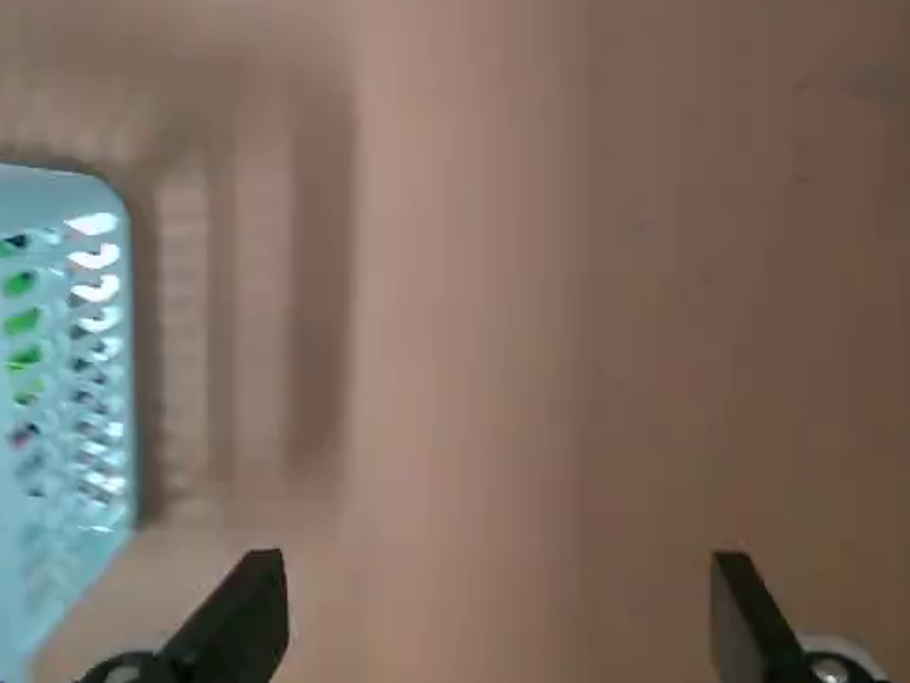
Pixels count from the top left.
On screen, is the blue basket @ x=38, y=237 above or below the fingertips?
above

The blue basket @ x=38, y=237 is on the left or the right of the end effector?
left

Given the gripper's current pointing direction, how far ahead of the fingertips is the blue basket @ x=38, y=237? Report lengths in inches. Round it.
8 in

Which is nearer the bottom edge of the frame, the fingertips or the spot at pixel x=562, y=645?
the spot at pixel x=562, y=645

